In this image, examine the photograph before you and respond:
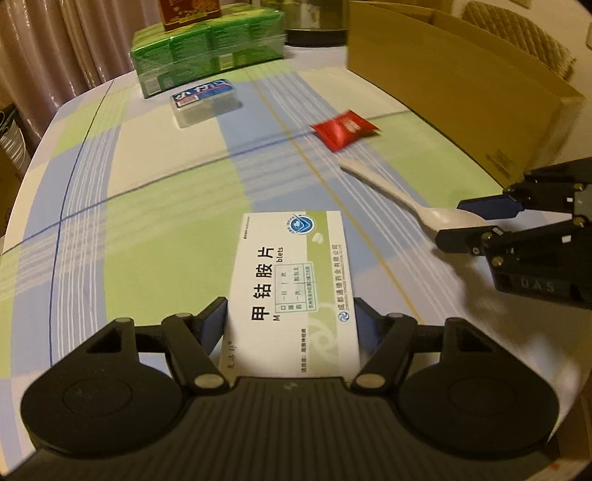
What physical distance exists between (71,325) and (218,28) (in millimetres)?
426

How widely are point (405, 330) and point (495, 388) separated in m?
0.043

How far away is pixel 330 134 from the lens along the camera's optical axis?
0.846 feet

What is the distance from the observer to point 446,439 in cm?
3.9

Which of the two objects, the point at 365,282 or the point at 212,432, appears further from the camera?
the point at 365,282

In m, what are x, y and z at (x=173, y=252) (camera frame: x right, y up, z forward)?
(-0.092, -0.006, 0.192)

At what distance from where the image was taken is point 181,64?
334 millimetres

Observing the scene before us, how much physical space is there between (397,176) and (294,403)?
231 mm

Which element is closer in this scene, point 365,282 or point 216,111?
point 365,282

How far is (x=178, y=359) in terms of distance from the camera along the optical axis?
70mm

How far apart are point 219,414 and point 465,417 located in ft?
0.178

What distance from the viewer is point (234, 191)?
22.4 cm

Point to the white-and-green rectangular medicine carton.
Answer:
(292, 292)

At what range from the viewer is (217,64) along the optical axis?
0.359 meters

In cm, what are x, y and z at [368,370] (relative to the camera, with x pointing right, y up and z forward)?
(1.9, -3.4, 6.8)

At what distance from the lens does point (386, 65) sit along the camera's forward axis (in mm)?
309

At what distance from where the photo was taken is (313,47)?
0.446 meters

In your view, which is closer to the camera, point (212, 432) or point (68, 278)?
point (212, 432)
